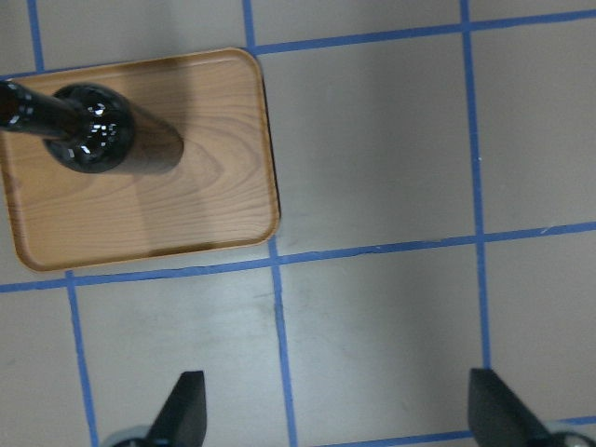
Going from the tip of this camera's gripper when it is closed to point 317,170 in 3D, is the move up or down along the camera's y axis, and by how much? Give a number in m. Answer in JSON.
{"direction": "up", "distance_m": 0.119}

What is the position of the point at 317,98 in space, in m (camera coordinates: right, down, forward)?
(0.017, -0.142, 0.493)

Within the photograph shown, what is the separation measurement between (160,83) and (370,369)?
41.6 centimetres

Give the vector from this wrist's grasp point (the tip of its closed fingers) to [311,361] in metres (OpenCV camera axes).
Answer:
(-0.001, 0.110, 0.360)

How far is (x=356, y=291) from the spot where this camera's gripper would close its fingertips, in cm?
35.7

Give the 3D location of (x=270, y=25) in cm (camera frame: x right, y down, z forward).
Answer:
(-3.6, -22.2, 48.6)

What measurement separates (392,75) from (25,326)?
1.729 ft

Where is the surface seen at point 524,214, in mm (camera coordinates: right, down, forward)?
(260, -9, 504)

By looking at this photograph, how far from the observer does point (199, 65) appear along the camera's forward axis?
48.8 cm

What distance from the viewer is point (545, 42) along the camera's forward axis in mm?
486

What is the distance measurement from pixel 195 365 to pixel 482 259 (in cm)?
36.7

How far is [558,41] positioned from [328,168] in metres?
0.297

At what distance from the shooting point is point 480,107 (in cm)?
49.3

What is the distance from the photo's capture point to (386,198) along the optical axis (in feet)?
1.649

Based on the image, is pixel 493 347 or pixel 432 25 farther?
pixel 493 347

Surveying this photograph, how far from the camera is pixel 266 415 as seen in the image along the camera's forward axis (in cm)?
52.7

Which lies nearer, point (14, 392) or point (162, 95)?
point (162, 95)

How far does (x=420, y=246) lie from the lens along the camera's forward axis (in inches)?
19.98

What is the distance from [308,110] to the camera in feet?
1.621

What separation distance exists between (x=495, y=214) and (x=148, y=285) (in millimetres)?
418

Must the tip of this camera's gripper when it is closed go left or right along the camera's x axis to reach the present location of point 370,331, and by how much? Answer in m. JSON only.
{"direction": "right", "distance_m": 0.070}

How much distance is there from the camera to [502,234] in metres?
0.506

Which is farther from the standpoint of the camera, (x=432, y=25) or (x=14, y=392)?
(x=14, y=392)

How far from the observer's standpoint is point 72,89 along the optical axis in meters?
0.319
